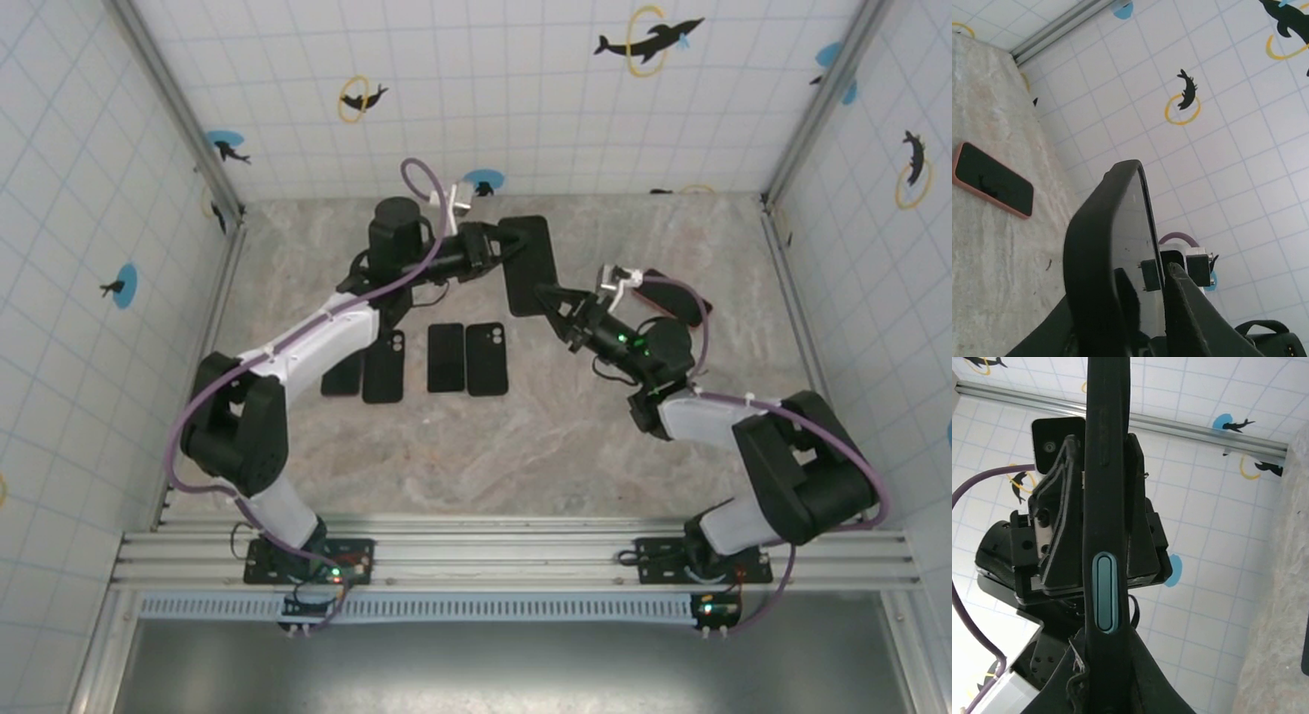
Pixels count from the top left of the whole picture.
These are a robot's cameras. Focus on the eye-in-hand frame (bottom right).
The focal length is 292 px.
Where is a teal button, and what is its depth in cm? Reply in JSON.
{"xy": [1105, 592], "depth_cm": 6.9}
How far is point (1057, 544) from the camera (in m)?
0.142
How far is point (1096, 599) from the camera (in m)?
0.069
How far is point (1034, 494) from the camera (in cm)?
17.9
